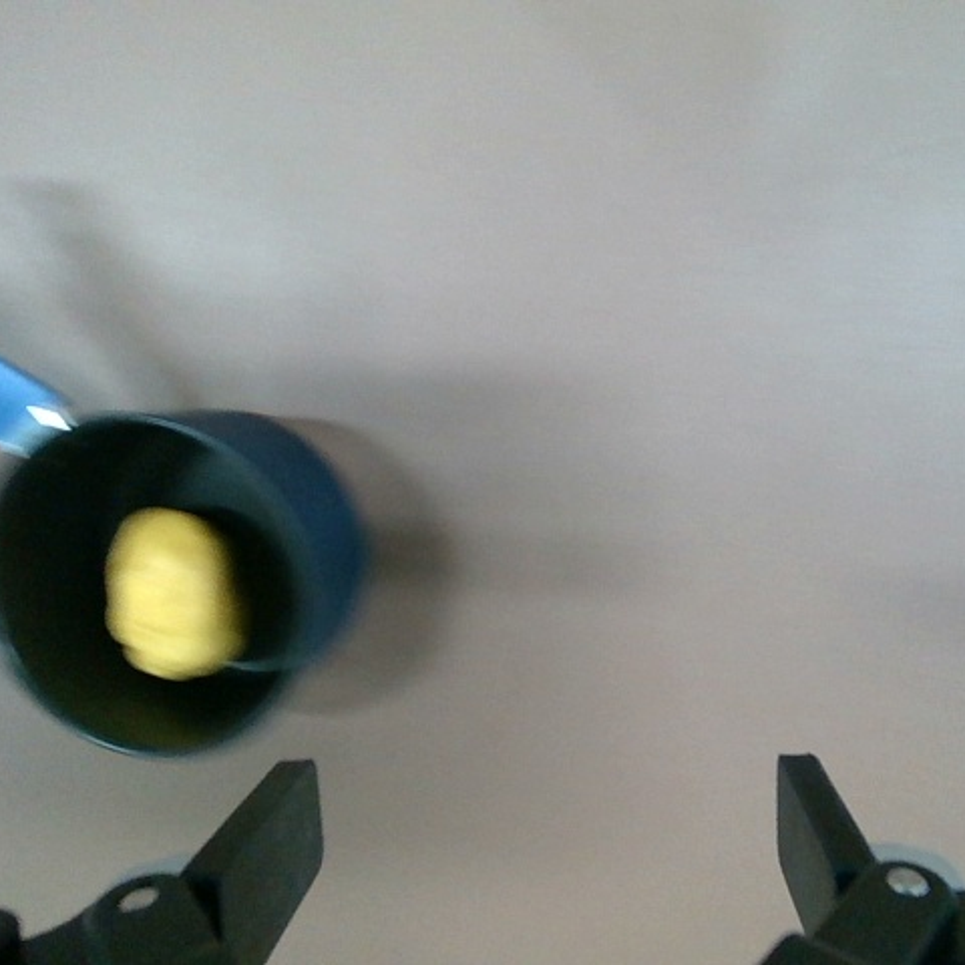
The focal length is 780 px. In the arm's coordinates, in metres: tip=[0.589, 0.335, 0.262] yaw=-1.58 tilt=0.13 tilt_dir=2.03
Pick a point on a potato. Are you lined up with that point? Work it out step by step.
Potato: pixel (175, 588)
Spot straight below the gripper: (633, 511)
Error right in the image ≈ -0.234 m
Error up in the image ≈ -0.033 m
Image right, in the arm's axes = (cos(yaw), sin(yaw)) = (cos(-1.58), sin(-1.58)) = (-0.009, -1.000)
Image up, in the arm's axes = (-sin(yaw), cos(yaw)) = (1.000, -0.009)
Move = error right · image right + error up · image up = -0.234 · (-0.009, -1.000) + (-0.033) · (1.000, -0.009) = (-0.031, 0.234) m
Goal = tip + move = (0.589, 0.335) + (-0.031, 0.234) = (0.558, 0.569) m
Distance to move = √((-0.031)² + 0.234²) = 0.236 m
Lined up (within 0.02 m)? 0.236 ≥ 0.02, so no
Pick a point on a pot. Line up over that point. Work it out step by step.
Pot: pixel (328, 549)
Spot straight below the gripper: (633, 511)
Error right in the image ≈ -0.148 m
Error up in the image ≈ -0.010 m
Image right, in the arm's axes = (cos(yaw), sin(yaw)) = (cos(-1.58), sin(-1.58)) = (-0.009, -1.000)
Image up, in the arm's axes = (-sin(yaw), cos(yaw)) = (1.000, -0.009)
Move = error right · image right + error up · image up = -0.148 · (-0.009, -1.000) + (-0.010) · (1.000, -0.009) = (-0.009, 0.148) m
Goal = tip + move = (0.589, 0.335) + (-0.009, 0.148) = (0.580, 0.483) m
Distance to move = √((-0.009)² + 0.148²) = 0.148 m
Lined up before the move (within 0.02 m)? 0.148 ≥ 0.02, so no
